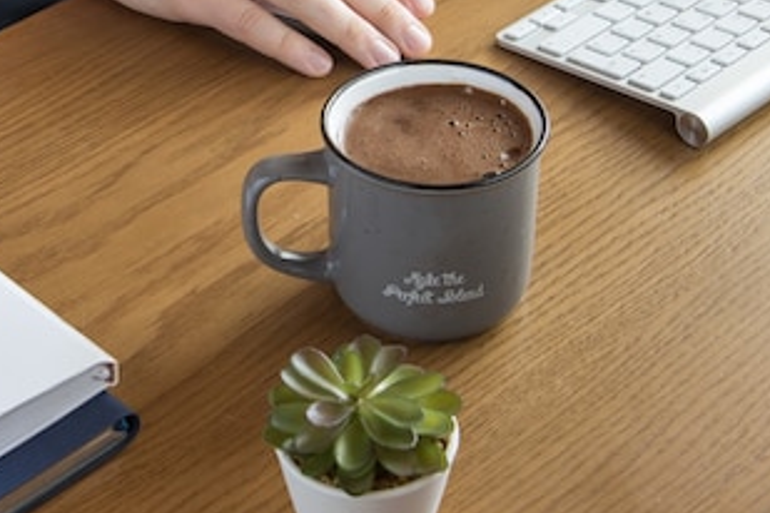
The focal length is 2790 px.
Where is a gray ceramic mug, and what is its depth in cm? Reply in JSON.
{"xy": [412, 220], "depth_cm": 112.0}
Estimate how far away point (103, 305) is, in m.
1.191
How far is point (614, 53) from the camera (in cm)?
131.0
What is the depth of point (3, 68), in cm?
133.9
